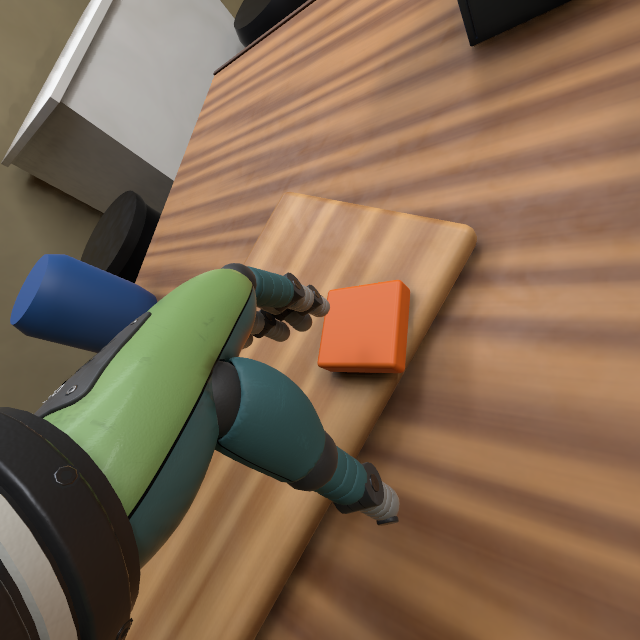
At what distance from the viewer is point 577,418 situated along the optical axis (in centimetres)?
20.8

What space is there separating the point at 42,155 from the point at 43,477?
86.17 inches

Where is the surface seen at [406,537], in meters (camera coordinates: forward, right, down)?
(0.241, 0.061, 0.153)

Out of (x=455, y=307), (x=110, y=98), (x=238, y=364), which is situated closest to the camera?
(x=238, y=364)

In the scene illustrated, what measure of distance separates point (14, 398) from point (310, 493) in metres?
2.395

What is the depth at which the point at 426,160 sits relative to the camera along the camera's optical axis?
1.135ft

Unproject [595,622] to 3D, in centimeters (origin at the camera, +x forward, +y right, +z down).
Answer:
(17.6, 14.2, 15.5)

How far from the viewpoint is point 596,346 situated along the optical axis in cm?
21.4

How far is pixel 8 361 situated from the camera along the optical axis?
1904 mm

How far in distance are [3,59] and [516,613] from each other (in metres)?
2.966

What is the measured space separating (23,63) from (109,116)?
118.3 centimetres

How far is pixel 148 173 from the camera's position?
1590 mm

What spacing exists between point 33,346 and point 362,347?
242.2cm

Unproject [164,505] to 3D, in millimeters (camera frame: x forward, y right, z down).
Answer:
(71, -32, 38)

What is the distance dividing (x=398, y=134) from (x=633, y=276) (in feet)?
0.880

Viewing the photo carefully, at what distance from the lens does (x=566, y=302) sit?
23.2cm

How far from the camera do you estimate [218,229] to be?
21.82 inches

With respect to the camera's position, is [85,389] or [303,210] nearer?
[85,389]

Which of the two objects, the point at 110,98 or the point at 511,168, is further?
the point at 110,98

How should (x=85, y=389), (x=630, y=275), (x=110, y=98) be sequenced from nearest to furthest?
(x=85, y=389), (x=630, y=275), (x=110, y=98)

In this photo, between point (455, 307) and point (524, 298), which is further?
point (455, 307)

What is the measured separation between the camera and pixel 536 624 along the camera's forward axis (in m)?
0.189

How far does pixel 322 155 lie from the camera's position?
45.4cm
